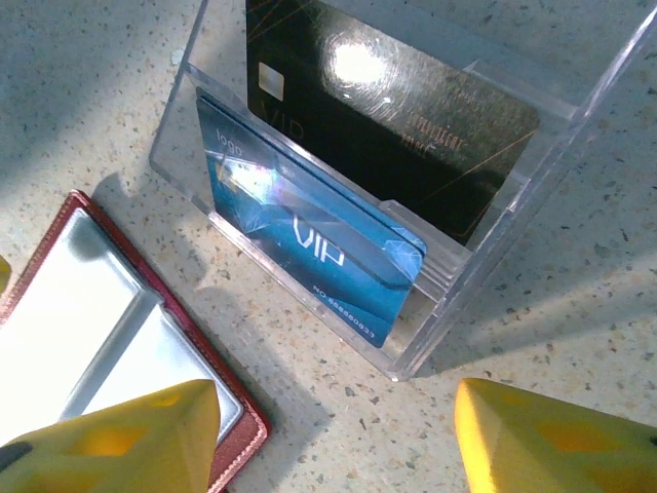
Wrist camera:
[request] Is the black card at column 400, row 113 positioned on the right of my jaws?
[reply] yes
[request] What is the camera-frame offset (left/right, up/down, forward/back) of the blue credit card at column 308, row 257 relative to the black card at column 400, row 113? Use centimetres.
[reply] 2.4cm to the left, then 3.6cm down, then 3.2cm forward
